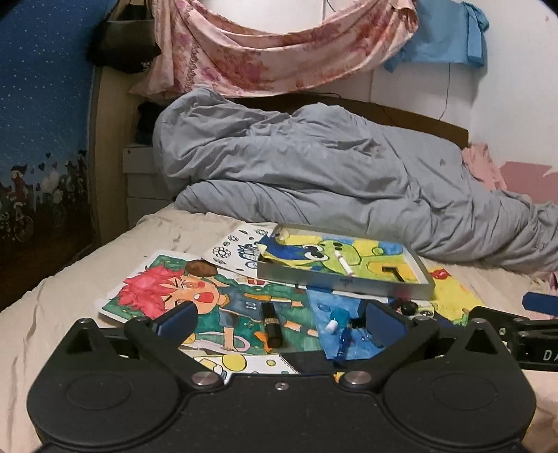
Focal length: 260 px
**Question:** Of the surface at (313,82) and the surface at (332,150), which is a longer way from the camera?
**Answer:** The surface at (313,82).

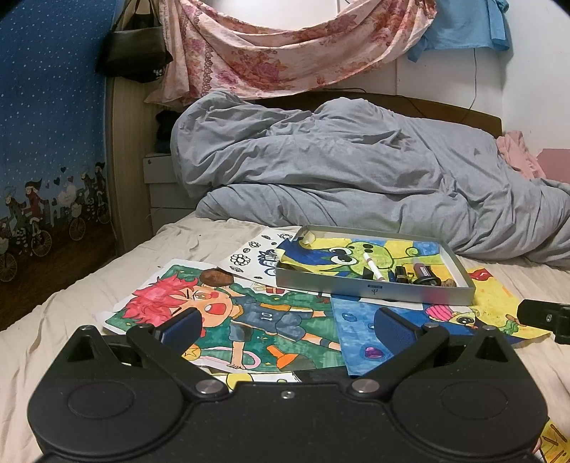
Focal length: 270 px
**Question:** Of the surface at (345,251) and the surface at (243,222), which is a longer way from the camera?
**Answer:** The surface at (243,222).

